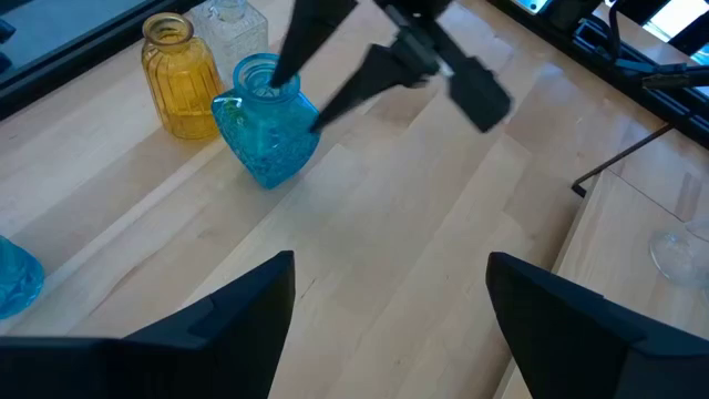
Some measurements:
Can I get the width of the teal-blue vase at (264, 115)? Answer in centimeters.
Close to 7.4 centimeters.
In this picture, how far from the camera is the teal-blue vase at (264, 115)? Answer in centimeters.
Approximately 26.6 centimeters.
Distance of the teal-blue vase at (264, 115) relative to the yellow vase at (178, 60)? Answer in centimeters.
~9.0 centimeters
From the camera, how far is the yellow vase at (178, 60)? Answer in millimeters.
The depth is 284 millimeters.
